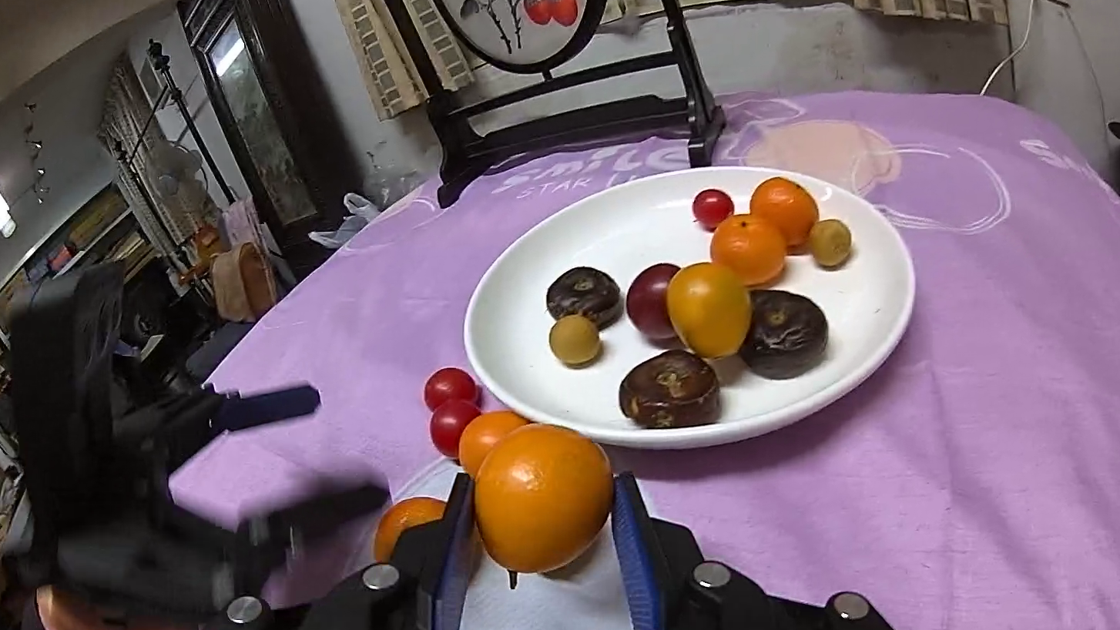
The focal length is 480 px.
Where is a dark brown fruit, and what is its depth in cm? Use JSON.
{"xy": [668, 390], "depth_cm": 18.0}
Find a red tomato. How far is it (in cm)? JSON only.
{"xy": [449, 421], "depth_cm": 22.9}
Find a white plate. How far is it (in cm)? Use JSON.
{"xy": [629, 226], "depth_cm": 33.5}
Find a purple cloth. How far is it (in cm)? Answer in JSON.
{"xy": [847, 497], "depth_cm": 14.6}
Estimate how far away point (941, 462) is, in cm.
13.3
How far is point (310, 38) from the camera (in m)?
1.194
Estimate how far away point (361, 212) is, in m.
1.194
